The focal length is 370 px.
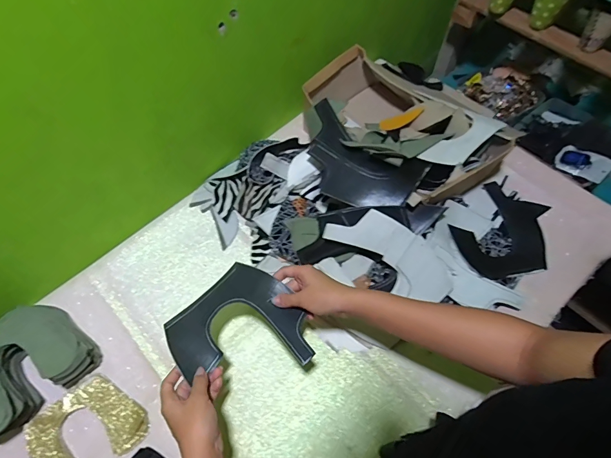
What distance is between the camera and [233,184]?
711 mm

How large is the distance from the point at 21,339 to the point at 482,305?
0.72 metres

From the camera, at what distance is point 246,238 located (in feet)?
2.22

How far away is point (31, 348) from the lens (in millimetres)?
518

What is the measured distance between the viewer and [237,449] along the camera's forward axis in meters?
0.51

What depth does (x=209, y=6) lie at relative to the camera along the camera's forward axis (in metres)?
0.52

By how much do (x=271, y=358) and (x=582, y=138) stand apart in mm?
878

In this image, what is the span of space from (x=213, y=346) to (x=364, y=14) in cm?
87.0

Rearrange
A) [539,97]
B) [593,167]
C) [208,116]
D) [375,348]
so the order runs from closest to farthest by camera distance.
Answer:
[375,348], [208,116], [593,167], [539,97]

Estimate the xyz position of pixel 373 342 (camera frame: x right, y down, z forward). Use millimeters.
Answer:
(107, 182, 579)

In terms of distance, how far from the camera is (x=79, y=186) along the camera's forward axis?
54.2cm

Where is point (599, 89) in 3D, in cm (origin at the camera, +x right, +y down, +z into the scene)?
(76.6, -36.1, 101.8)

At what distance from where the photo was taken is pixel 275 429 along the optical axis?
1.720 ft

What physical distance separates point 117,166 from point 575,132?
0.99 meters

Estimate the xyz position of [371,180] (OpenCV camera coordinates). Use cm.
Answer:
(10.5, -7.6, 59.9)

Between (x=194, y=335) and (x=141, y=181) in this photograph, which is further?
(x=141, y=181)

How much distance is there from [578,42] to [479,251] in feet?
1.45

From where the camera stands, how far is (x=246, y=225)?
2.258 ft

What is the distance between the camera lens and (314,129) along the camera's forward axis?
0.69m

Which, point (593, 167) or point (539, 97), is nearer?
point (593, 167)

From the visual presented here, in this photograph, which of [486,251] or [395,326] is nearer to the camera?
[395,326]

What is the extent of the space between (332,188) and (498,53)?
87.5cm

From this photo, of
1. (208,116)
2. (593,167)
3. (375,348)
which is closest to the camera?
(375,348)
